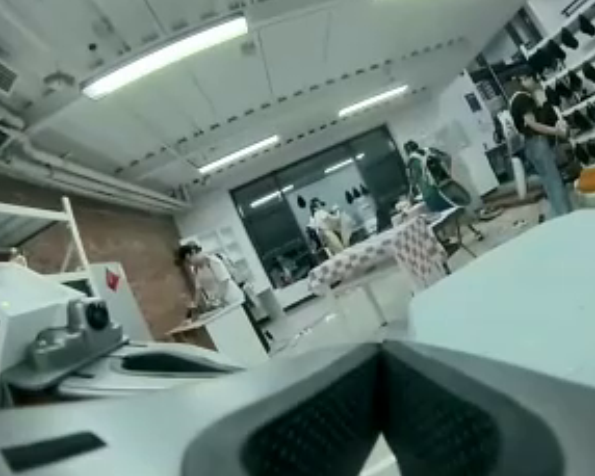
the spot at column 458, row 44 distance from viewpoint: 3.86 meters
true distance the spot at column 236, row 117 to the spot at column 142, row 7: 2.31 meters
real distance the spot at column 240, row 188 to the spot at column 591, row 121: 4.97 meters
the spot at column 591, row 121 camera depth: 2.20 meters
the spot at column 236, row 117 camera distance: 4.09 meters
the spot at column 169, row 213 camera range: 5.56 meters
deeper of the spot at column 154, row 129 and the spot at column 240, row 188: the spot at column 240, row 188
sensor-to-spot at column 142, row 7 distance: 1.80 meters
